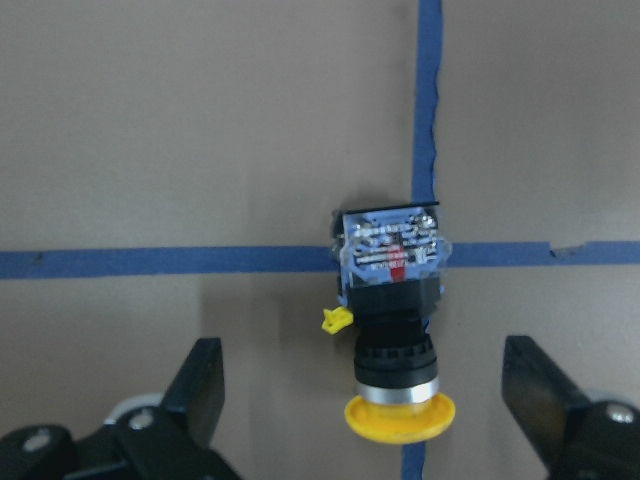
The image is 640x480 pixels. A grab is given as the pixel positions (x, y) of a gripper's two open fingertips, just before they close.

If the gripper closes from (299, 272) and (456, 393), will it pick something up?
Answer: Yes

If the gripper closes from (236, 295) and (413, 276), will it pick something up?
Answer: No

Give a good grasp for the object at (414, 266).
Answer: [[288, 314], [460, 299]]

